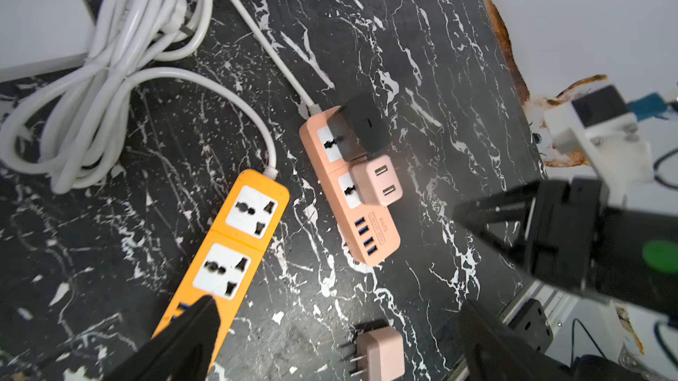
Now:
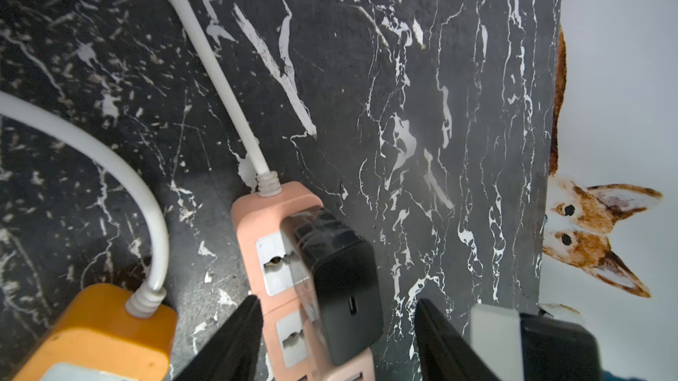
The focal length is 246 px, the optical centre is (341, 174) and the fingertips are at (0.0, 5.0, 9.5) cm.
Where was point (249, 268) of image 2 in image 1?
[316, 145]
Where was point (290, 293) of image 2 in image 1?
[342, 161]
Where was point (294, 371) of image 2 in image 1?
[356, 212]
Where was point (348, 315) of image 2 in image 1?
[368, 127]
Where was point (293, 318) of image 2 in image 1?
[346, 177]
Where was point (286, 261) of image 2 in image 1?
[335, 142]
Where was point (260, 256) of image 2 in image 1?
[320, 139]
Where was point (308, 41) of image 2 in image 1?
[318, 40]
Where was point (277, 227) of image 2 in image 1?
[326, 123]
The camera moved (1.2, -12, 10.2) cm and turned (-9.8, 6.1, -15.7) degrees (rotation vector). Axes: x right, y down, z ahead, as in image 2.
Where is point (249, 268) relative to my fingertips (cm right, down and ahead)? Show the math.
Same point in image 1: (316, 145)
Lens distortion: small
Without the rotation = (316, 145) rotated by (9.8, -6.1, 15.7) degrees = (303, 91)
Disparity in y = 91 - 268 = -177 px
Pixels from centre = 91 - 174 = -83 px
Depth = (focal length · move down - pixels from centre · move ahead) / disparity = (246 · (-12) - (-83) · 10.2) / (-177) = (-2952 - (-846.6)) / (-177) = -2105.4 / (-177) = 11.9 cm
Right of the camera ≈ -4.4 cm
Down from the camera ≈ 4.3 cm
Offset = (right, down, depth) - fingertips = (-4.4, 4.3, 11.9) - (0.0, 5.0, 9.5) = (-4.4, -0.7, 2.4) cm
Between the fingers? no
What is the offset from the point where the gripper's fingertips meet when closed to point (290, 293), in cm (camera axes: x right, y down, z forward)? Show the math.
Same point in image 1: (342, 161)
Lens distortion: small
Without the rotation = (342, 161) rotated by (9.8, -6.1, 15.7) degrees = (325, 115)
Disparity in y = 115 - 293 = -178 px
Pixels from centre = 115 - 174 = -59 px
Depth = (focal length · move down - pixels from centre · move ahead) / disparity = (246 · (-12) - (-59) · 10.2) / (-178) = (-2952 - (-601.8)) / (-178) = -2350.2 / (-178) = 13.2 cm
Right of the camera ≈ -2.7 cm
Down from the camera ≈ 6.0 cm
Offset = (right, down, depth) - fingertips = (-2.7, 6.0, 13.2) - (0.0, 5.0, 9.5) = (-2.7, 1.0, 3.7) cm
Between the fingers? no
